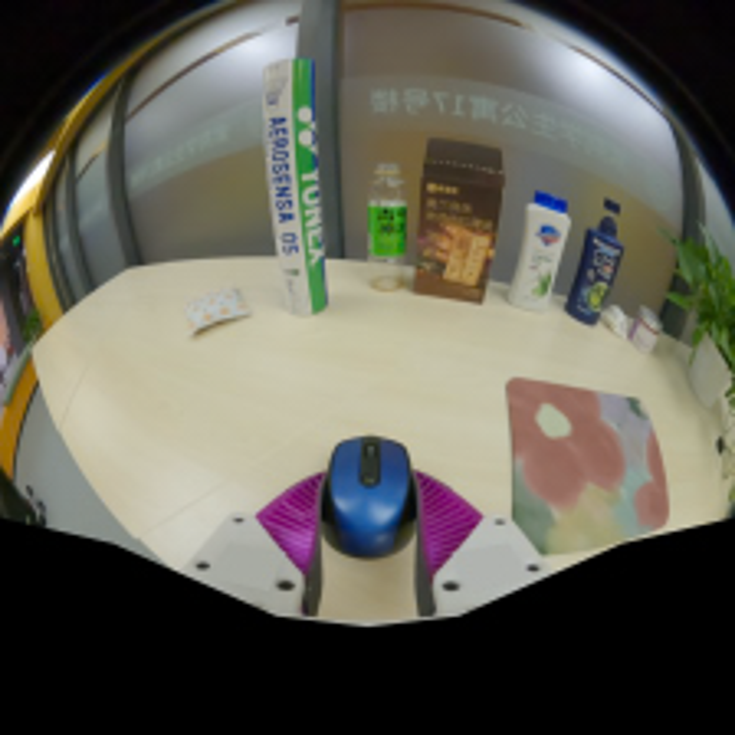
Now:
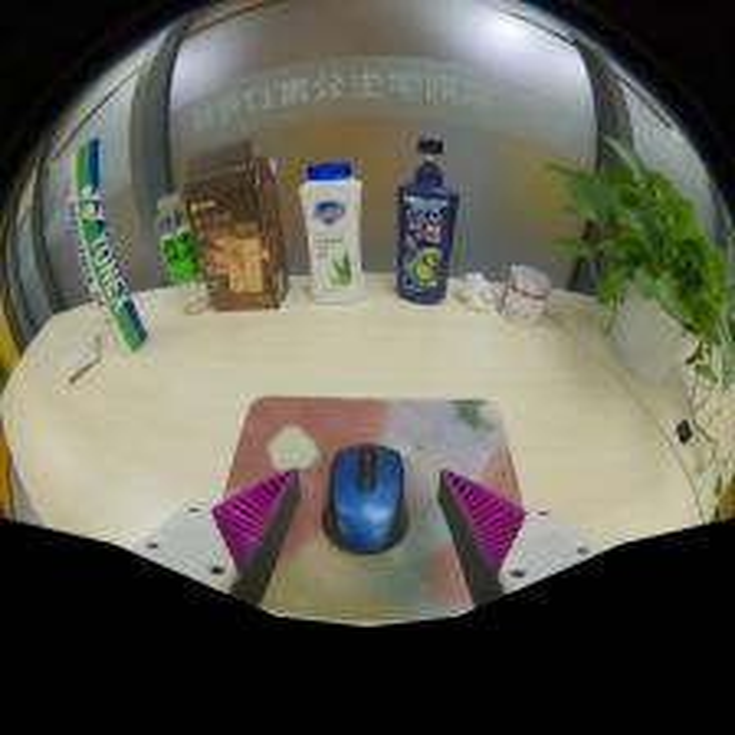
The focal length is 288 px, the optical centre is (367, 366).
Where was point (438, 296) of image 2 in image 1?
[595, 319]
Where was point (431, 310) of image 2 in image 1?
[589, 329]
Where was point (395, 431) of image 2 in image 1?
[605, 413]
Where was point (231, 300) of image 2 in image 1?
[437, 285]
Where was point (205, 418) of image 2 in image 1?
[463, 391]
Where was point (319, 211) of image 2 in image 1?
[542, 232]
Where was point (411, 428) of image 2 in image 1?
[612, 412]
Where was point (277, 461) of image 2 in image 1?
[546, 429]
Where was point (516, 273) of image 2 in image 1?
[644, 312]
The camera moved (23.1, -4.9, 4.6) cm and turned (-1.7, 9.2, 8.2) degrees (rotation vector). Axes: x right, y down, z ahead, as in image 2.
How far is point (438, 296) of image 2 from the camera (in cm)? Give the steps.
Match in image 1: (595, 319)
Lens distortion: too large to triangulate
Depth by eye ≈ 40.3 cm
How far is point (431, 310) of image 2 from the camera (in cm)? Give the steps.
Match in image 1: (589, 329)
Lens distortion: too large to triangulate
Depth by eye ≈ 40.4 cm
